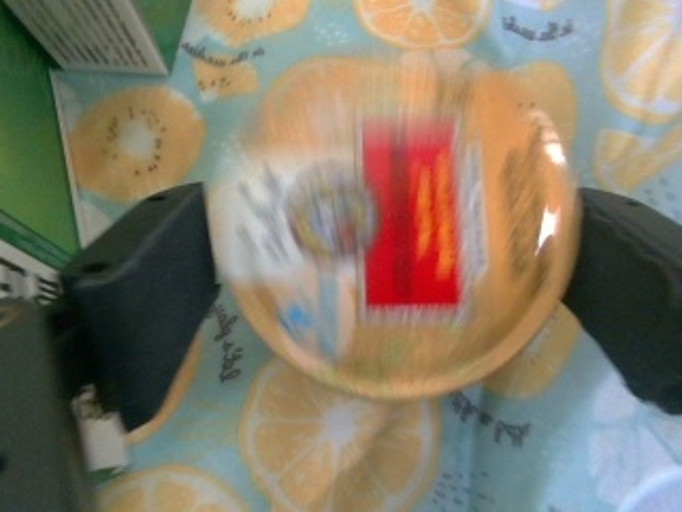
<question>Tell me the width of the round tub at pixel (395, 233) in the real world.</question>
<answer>2.4 in.</answer>
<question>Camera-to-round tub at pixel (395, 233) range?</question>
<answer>3.0 in.</answer>
